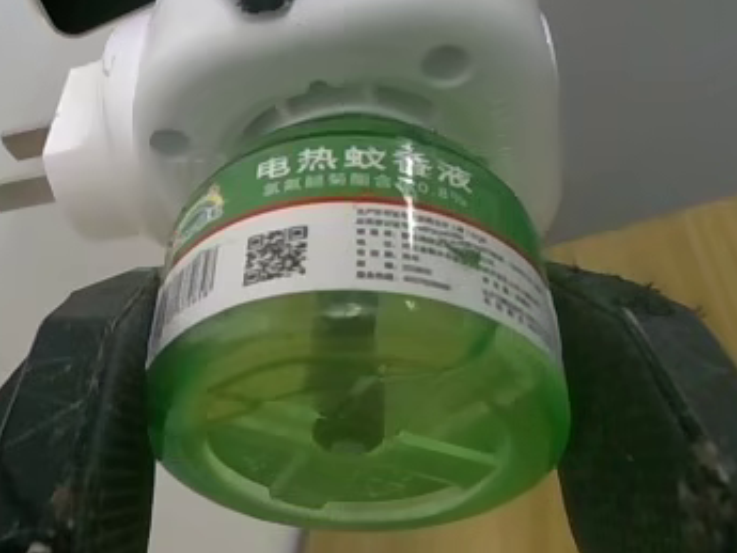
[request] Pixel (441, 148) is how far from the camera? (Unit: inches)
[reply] 3.3 in
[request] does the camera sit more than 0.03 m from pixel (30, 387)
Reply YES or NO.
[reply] YES
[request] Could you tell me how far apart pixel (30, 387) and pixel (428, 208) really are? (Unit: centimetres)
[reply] 3.8 cm
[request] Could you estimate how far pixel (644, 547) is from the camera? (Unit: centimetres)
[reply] 7.3 cm
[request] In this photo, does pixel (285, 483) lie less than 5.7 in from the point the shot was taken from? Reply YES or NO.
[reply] YES
